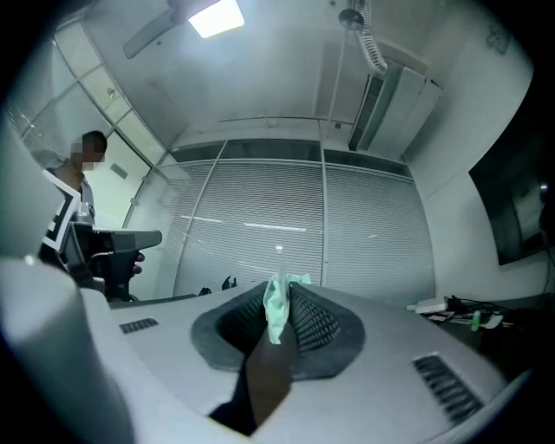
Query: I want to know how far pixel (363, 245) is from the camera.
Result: 101.8 centimeters
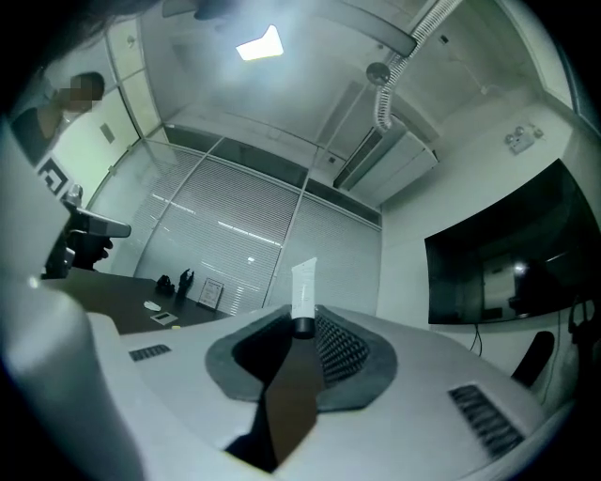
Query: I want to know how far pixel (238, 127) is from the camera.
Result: 176.4 centimeters
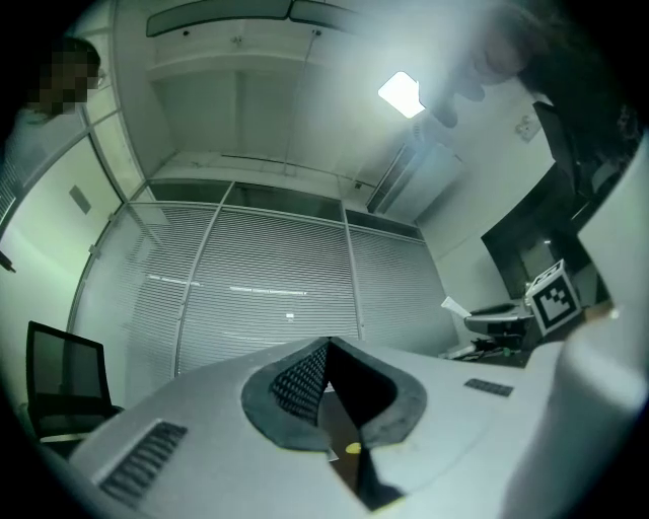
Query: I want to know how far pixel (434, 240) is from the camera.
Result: 191.2 centimeters
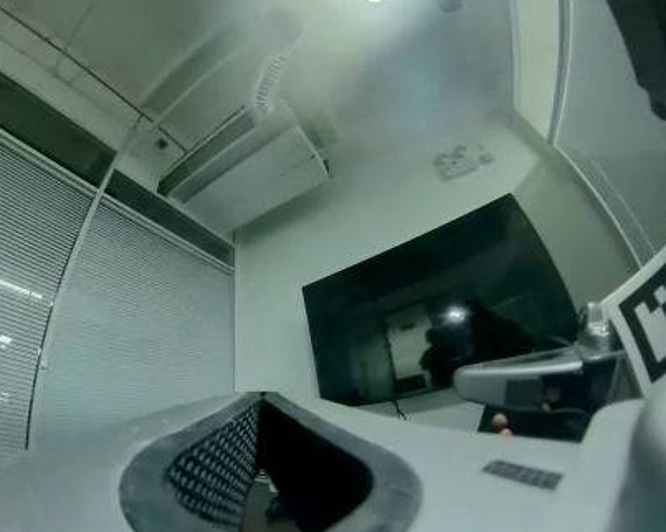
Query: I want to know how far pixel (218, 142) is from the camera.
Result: 146.9 centimeters
